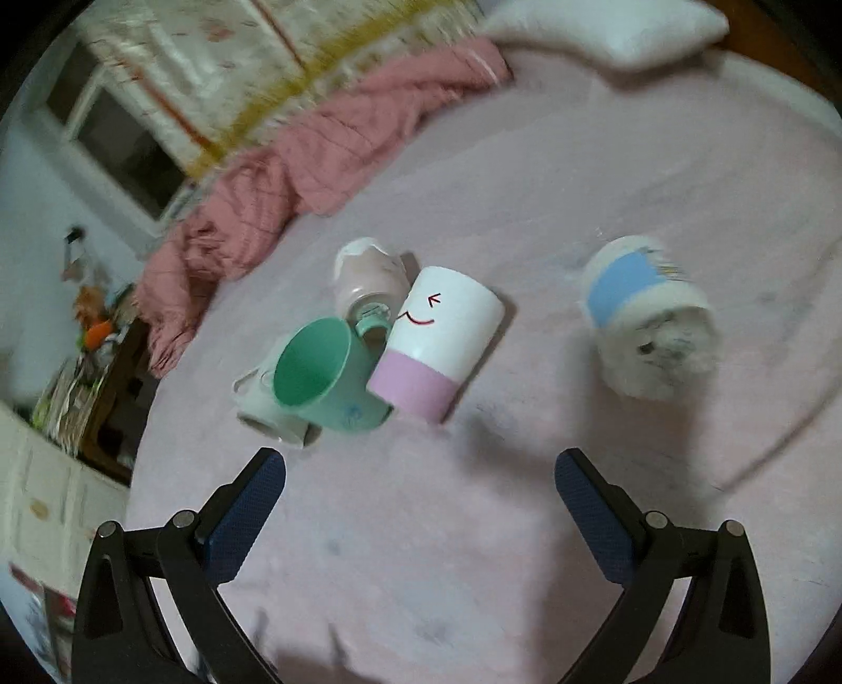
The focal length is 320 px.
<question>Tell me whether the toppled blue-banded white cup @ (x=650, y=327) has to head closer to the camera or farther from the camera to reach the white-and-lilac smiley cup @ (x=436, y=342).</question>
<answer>Farther.</answer>
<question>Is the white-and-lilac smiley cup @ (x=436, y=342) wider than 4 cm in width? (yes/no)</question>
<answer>Yes.</answer>
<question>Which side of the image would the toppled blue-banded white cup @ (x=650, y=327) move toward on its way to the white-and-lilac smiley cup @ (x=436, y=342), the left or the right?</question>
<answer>Left.</answer>
